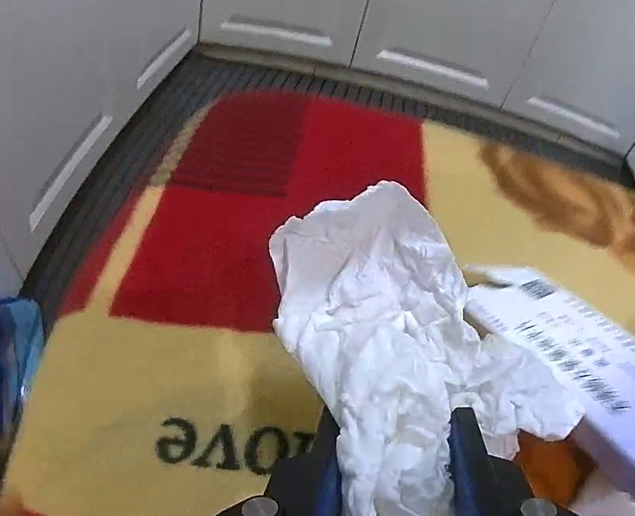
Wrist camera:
> What's the camera depth reading for the spot at pixel x=343, y=47 in cm?
Approx. 124.7 centimeters
> In this picture, how far from the camera is the spot at pixel x=417, y=221 in cm?
Approx. 12.7 centimeters
> Camera-to-spot at pixel x=20, y=494 range in cm?
Approx. 12.7 centimeters
> Find the depth of the spot at pixel x=519, y=488. Use cm.
Approx. 7.8 centimeters
> Please report the distance between the lens and the spot at pixel x=12, y=278. Use cm.
Approx. 64.2 centimeters
> How far away does the spot at pixel x=99, y=438 sit from the point where this was shot in cm?
Approx. 14.6 centimeters
> If I'm looking through this camera, how far away is the spot at pixel x=54, y=495 in cm?
Approx. 12.9 centimeters
